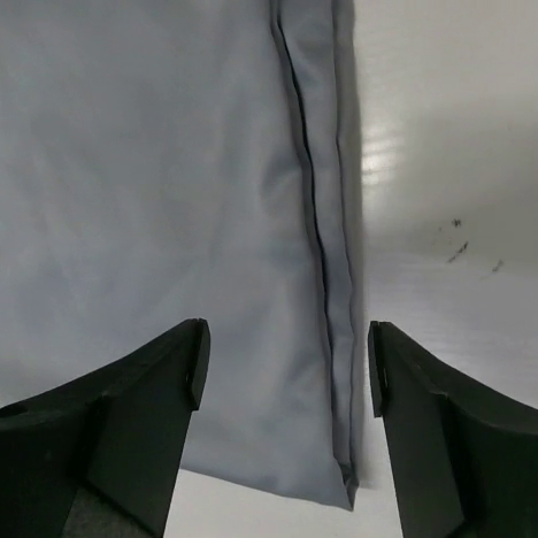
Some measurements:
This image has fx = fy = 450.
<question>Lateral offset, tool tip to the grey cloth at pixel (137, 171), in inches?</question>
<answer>2.9 to the left</answer>
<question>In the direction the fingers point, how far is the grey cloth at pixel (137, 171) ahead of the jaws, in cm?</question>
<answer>9.0</answer>
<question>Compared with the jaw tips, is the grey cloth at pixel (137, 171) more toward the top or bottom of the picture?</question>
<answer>top</answer>
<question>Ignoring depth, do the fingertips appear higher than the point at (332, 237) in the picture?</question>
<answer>no</answer>
